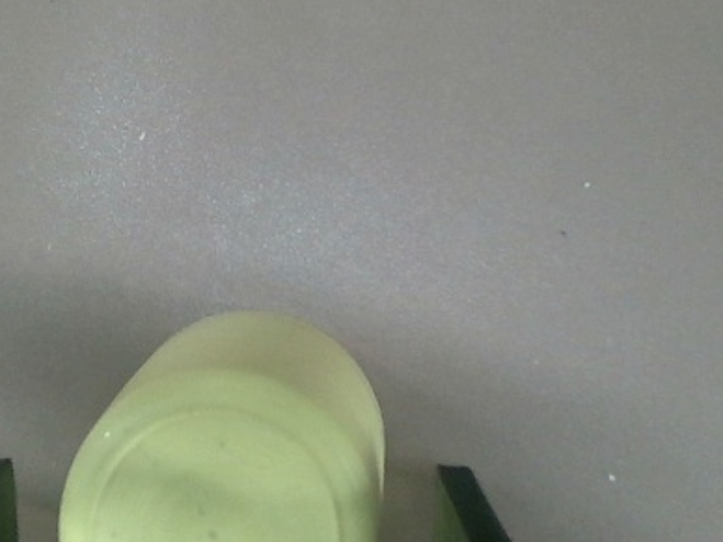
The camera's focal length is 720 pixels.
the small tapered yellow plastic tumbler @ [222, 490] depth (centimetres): 11.9
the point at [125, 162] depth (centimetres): 20.4
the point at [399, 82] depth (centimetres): 21.2
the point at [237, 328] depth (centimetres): 17.9
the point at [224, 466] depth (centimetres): 11.9
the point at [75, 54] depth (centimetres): 20.4
